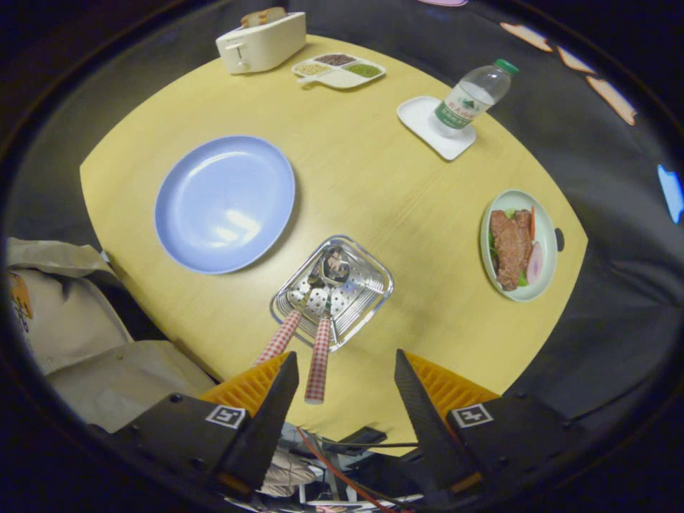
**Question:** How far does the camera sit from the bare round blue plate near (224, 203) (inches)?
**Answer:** 11.6 in

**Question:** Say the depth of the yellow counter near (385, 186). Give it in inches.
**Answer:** 12.5 in

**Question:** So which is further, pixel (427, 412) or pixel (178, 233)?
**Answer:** pixel (178, 233)

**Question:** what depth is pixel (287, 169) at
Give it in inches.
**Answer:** 11.2 in

